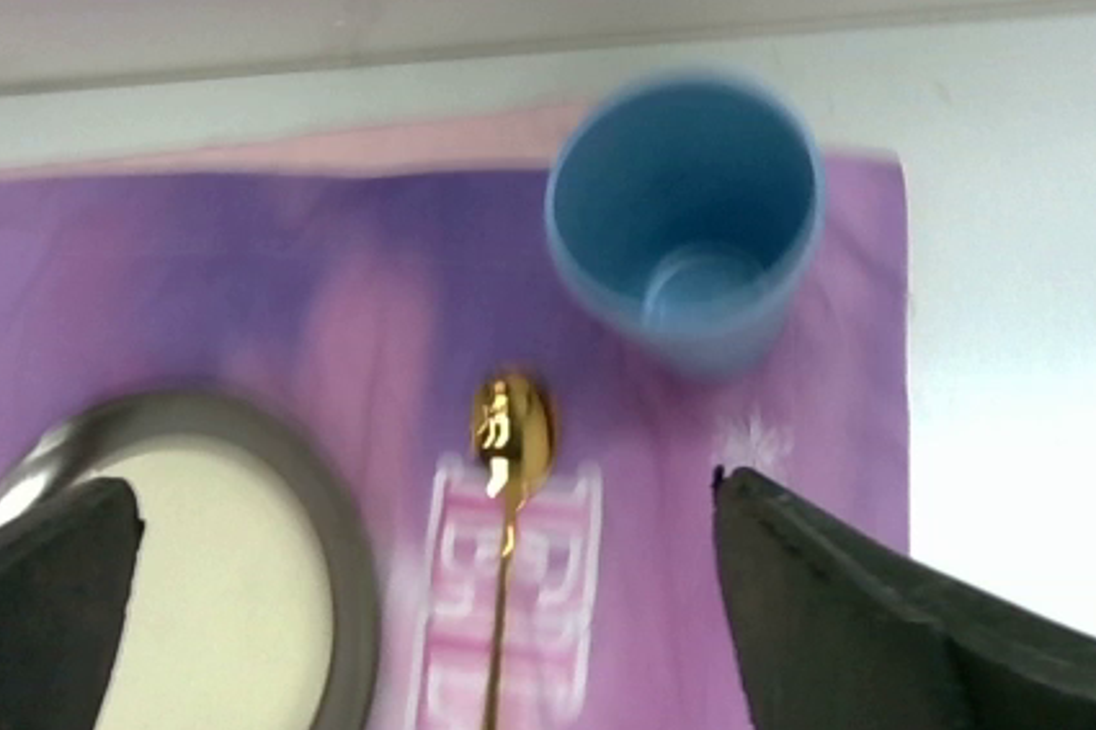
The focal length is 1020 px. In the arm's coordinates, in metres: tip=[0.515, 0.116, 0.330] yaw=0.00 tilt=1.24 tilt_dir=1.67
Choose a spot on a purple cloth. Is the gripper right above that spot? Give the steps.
Purple cloth: pixel (354, 303)
Spot straight below the gripper: (659, 641)
Error right in the image ~ -0.130 m
Error up in the image ~ 0.159 m
Image right, in the arm's axes = (cos(yaw), sin(yaw)) = (cos(0.00), sin(0.00)) = (1.000, 0.000)
Image up, in the arm's axes = (-sin(yaw), cos(yaw)) = (0.000, 1.000)
Move = error right * image right + error up * image up = -0.130 * (1.000, 0.000) + 0.159 * (0.000, 1.000) = (-0.130, 0.159) m
Target = tip + move = (0.515, 0.116) + (-0.130, 0.159) = (0.385, 0.275) m
Length of the move = sqrt((-0.130)**2 + 0.159**2) = 0.205 m
Lined up (within 0.02 m)? 0.205 >= 0.02, so no
